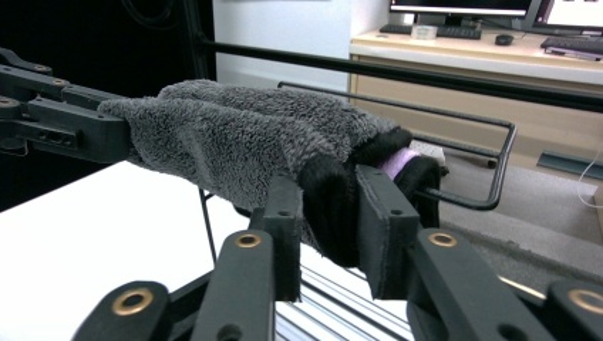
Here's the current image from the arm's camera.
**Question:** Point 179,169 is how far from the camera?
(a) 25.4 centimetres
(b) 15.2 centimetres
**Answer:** (b) 15.2 centimetres

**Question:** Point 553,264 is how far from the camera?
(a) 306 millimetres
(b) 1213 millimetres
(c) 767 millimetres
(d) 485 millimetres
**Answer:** (b) 1213 millimetres

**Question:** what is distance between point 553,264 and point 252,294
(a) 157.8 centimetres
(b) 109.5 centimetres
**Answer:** (a) 157.8 centimetres

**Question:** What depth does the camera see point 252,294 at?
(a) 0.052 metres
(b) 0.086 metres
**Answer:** (a) 0.052 metres

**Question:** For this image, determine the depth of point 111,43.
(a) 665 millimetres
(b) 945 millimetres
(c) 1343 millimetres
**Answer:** (c) 1343 millimetres

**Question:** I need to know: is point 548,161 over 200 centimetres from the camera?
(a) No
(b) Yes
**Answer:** (a) No

